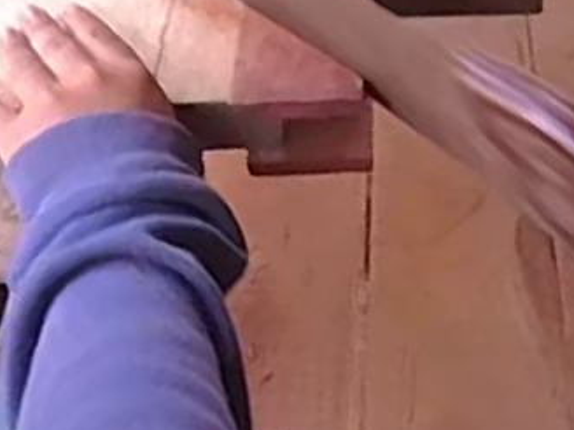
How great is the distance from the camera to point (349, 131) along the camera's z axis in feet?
1.759

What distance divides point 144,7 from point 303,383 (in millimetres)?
491

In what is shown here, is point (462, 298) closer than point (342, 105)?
No

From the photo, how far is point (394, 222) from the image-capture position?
110.6 cm

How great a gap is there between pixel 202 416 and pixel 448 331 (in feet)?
2.245

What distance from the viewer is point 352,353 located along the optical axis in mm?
1005

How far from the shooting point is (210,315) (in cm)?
41.9

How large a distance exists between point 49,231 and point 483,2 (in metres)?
0.382

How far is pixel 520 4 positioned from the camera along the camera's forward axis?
2.346 feet

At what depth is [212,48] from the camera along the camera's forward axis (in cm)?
55.0

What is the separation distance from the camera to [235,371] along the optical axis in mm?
414

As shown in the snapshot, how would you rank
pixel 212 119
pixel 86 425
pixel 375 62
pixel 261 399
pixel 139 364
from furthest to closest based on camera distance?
1. pixel 261 399
2. pixel 212 119
3. pixel 375 62
4. pixel 139 364
5. pixel 86 425

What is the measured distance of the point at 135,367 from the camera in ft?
1.186

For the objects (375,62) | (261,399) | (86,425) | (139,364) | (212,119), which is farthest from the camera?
(261,399)

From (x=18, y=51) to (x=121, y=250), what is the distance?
0.182 meters

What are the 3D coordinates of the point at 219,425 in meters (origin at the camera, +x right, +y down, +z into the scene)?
(-0.023, 0.072, 0.366)

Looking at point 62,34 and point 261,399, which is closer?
point 62,34

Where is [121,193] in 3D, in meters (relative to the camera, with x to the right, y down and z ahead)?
(-0.068, -0.009, 0.447)

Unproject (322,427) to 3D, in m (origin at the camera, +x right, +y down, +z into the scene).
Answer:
(0.032, 0.190, 0.944)

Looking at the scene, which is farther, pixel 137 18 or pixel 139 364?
pixel 137 18

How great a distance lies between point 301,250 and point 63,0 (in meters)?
0.545

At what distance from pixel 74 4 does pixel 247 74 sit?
0.121 metres

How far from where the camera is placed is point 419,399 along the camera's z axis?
0.967 m
